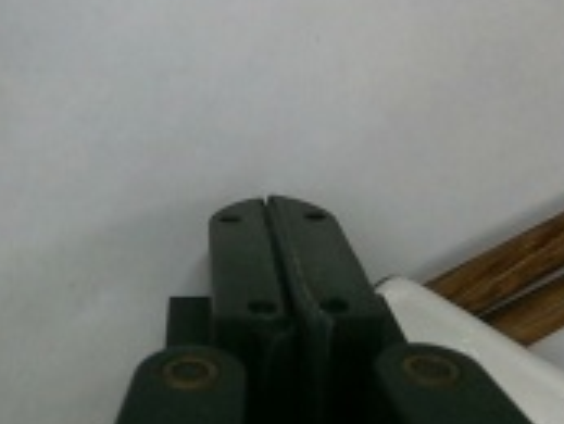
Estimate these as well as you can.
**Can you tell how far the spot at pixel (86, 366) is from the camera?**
approx. 10.4 cm

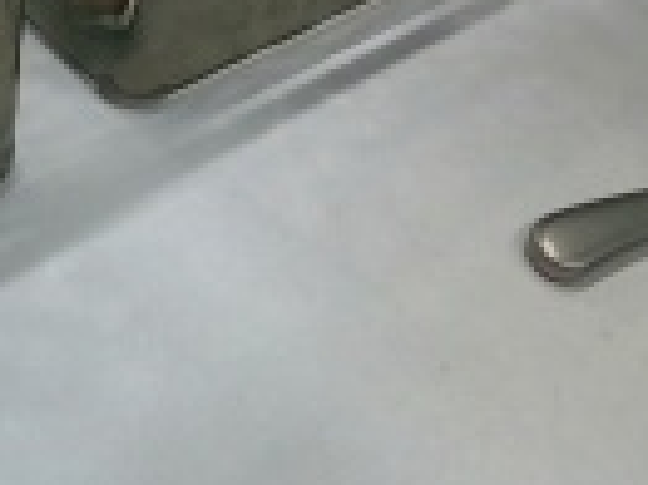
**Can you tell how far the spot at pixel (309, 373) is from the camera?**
approx. 22.6 cm

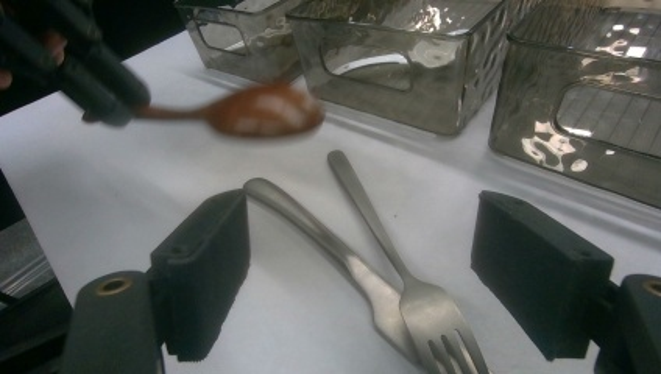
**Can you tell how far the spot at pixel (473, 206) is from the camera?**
approx. 20.5 cm

